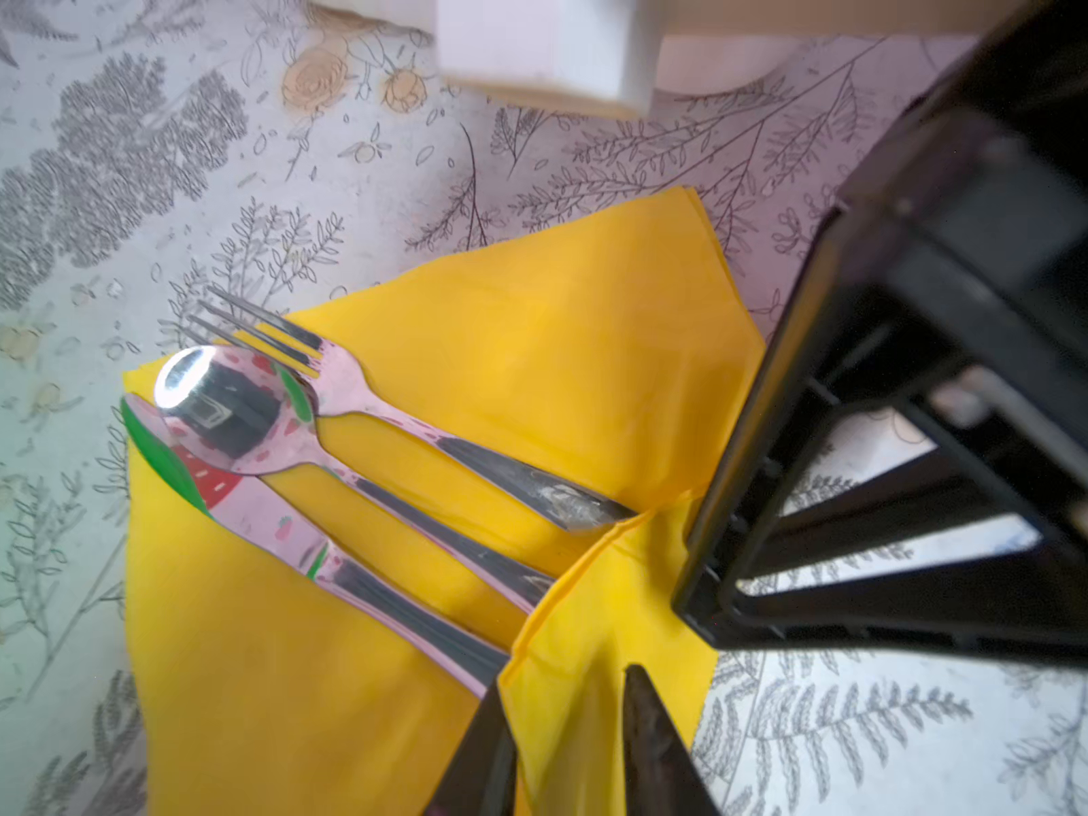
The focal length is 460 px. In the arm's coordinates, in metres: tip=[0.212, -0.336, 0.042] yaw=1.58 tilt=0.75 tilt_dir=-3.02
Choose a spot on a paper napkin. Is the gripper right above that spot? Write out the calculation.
Paper napkin: at (576, 338)
Where the gripper would land: (570, 693)
Gap right in the image: about 0.000 m
Gap up in the image: about 0.089 m
Image right, in the arm's axes = (cos(yaw), sin(yaw)) = (cos(1.58), sin(1.58)) = (-0.009, 1.000)
Image up, in the arm's axes = (-sin(yaw), cos(yaw)) = (-1.000, -0.009)
Move = gap right * image right + gap up * image up = 0.000 * (-0.009, 1.000) + 0.089 * (-1.000, -0.009) = (-0.089, -0.001) m
New position = tip + move = (0.212, -0.336) + (-0.089, -0.001) = (0.123, -0.337) m
Distance to move = sqrt((-0.089)^2 + (-0.001)^2) = 0.089 m
Lined up (within 0.02 m)? 0.089 >= 0.02, so no
